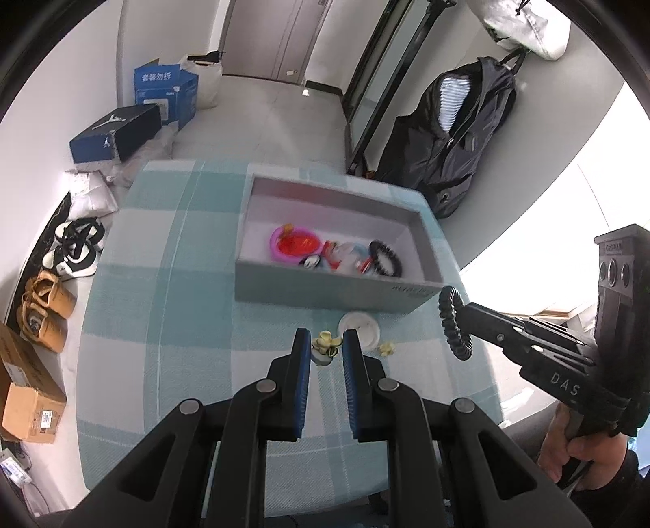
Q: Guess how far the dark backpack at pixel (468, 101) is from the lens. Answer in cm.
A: Its depth is about 34.9 cm.
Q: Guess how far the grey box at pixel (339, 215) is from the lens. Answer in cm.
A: Its depth is about 26.1 cm.
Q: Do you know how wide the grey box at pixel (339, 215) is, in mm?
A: About 115 mm.
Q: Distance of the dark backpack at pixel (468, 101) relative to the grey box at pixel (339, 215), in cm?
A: roughly 40.6 cm
